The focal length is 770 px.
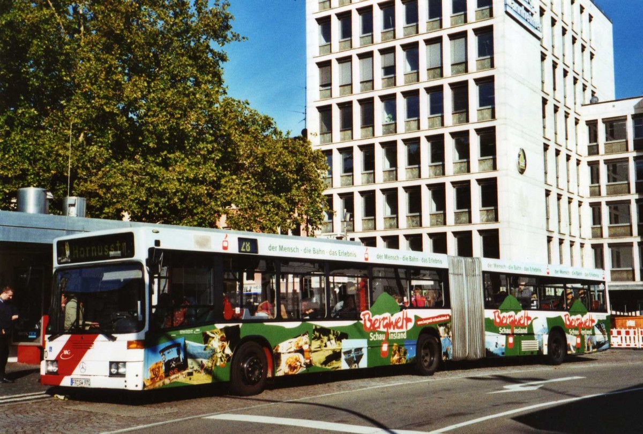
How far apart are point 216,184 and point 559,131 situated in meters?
31.8

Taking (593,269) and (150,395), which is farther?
(593,269)

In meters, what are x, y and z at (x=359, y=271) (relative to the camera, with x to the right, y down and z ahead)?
(0.80, 1.16, 16.45)

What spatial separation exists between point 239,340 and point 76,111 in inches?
688

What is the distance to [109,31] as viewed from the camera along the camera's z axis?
100ft

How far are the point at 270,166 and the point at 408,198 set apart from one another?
18.2 metres

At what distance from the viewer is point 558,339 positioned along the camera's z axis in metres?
22.5

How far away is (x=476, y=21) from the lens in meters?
47.8

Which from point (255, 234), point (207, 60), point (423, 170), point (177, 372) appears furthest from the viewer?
point (423, 170)

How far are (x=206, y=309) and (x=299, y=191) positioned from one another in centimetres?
2196

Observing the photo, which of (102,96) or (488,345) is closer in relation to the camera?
(488,345)

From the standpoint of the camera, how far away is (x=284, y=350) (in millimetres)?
14328

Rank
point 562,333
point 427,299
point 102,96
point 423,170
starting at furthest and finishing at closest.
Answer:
point 423,170 > point 102,96 > point 562,333 > point 427,299

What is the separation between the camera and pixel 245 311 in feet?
44.8

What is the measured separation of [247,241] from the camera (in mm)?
13844

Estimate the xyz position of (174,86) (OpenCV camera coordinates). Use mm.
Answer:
(-5994, -5307, 31469)

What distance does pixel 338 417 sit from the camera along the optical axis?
10492 mm

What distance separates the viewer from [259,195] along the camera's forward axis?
1291 inches

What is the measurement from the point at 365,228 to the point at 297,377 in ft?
110

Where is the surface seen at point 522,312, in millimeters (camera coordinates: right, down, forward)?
(5486, 2608, 21109)

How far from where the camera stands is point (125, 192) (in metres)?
27.4

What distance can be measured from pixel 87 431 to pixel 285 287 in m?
5.61

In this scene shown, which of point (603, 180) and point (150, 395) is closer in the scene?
point (150, 395)
